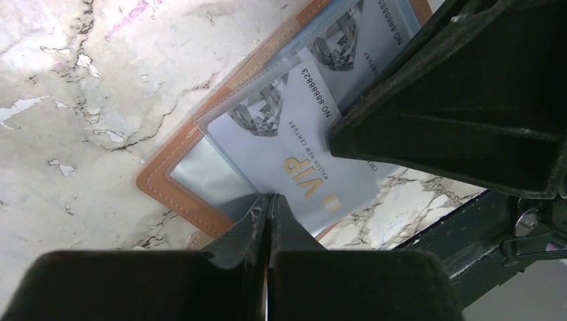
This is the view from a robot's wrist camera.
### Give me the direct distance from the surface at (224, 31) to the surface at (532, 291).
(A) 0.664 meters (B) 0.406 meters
(B) 0.406 meters

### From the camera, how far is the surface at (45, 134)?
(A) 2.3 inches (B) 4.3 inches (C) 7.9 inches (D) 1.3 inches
(B) 4.3 inches

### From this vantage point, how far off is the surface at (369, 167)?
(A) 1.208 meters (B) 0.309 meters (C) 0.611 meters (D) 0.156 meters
(D) 0.156 meters

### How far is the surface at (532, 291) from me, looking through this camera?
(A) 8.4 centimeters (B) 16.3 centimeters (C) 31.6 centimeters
(C) 31.6 centimeters

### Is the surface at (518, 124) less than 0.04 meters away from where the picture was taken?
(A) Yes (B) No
(B) No

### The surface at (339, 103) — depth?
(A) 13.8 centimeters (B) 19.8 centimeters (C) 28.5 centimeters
(A) 13.8 centimeters

